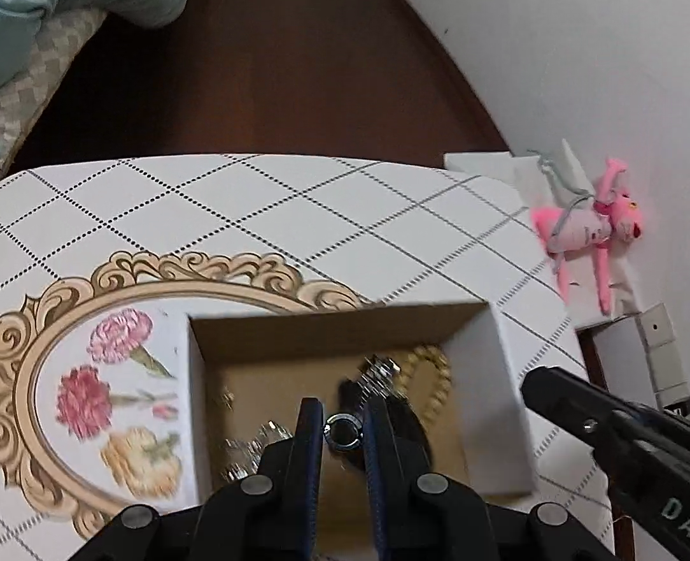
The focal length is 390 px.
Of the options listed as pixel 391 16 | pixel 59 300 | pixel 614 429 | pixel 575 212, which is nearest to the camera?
pixel 614 429

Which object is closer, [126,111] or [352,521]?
[352,521]

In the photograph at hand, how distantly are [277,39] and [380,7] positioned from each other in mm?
737

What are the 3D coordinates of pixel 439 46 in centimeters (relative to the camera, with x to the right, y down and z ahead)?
(38.5, -96.2, 136.1)

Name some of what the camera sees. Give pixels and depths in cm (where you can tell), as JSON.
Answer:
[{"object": "white checked table", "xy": [272, 210], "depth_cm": 30.6}, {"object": "small silver ring", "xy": [343, 435]}, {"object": "open cardboard box", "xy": [511, 382]}, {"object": "gold chain", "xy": [433, 378]}, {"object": "pink plush toy", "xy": [598, 229], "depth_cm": 67.0}]

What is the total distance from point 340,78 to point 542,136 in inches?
26.20

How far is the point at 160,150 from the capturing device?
872 mm

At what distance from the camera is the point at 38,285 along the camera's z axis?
229mm

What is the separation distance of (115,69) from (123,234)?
1.15 metres

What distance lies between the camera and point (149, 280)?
0.25 m

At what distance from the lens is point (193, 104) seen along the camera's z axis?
3.195ft

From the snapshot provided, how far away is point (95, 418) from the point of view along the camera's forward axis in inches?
7.91

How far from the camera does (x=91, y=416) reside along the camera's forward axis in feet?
0.66

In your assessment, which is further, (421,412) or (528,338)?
(528,338)

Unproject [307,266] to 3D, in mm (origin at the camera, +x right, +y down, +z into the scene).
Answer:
(-28, -11, 290)

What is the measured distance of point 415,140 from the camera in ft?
3.62

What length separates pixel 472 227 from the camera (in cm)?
35.2

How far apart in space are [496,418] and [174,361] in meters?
0.21
